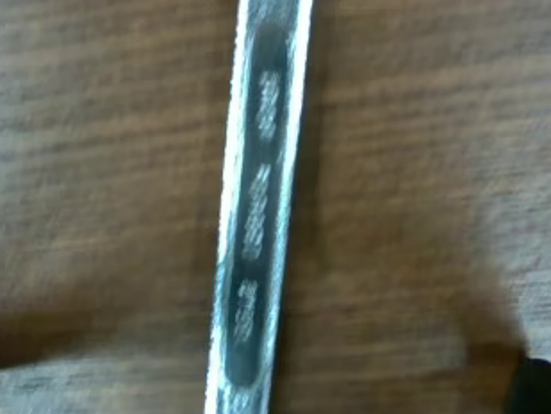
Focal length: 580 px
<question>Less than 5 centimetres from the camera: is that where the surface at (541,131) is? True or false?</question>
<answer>False</answer>
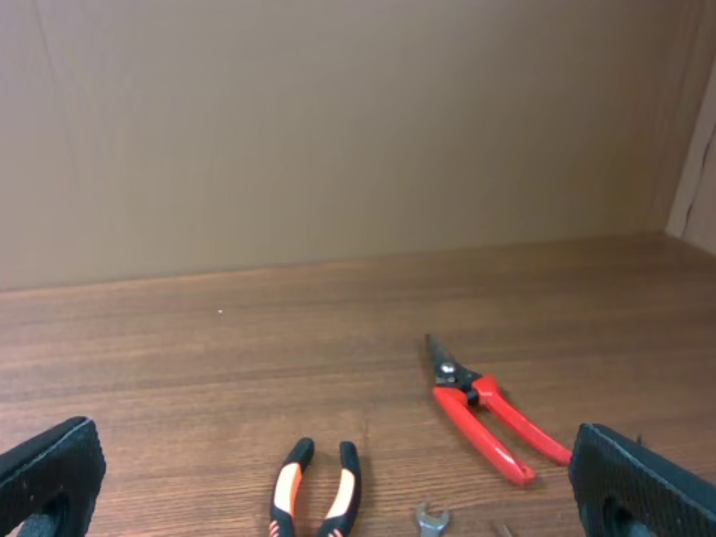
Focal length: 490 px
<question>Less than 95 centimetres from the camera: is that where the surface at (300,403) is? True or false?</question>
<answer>True</answer>
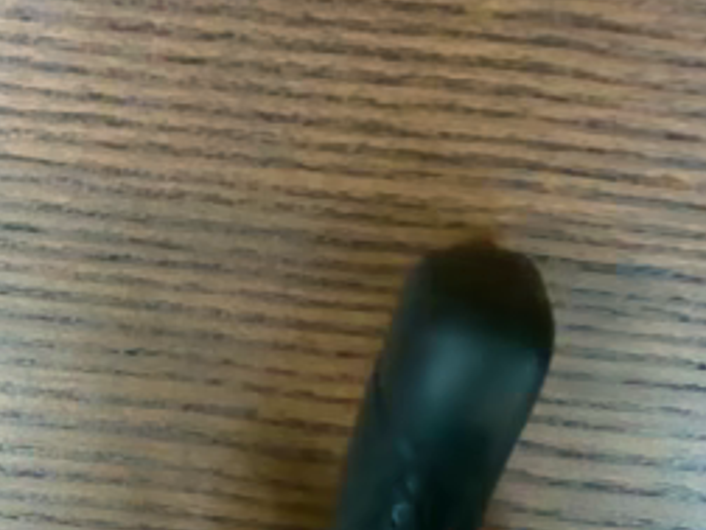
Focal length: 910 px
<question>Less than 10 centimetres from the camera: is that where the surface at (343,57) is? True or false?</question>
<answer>True</answer>
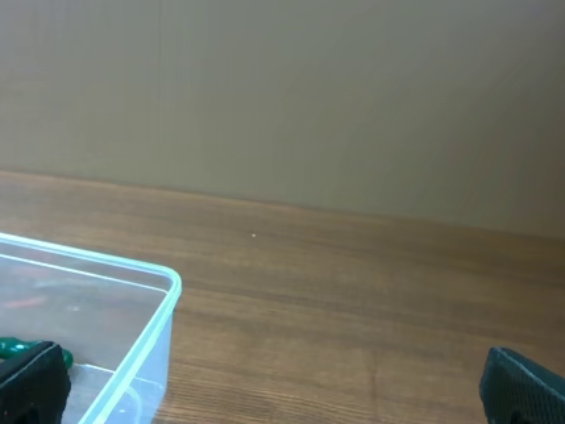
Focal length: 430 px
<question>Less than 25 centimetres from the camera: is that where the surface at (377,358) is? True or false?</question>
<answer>False</answer>
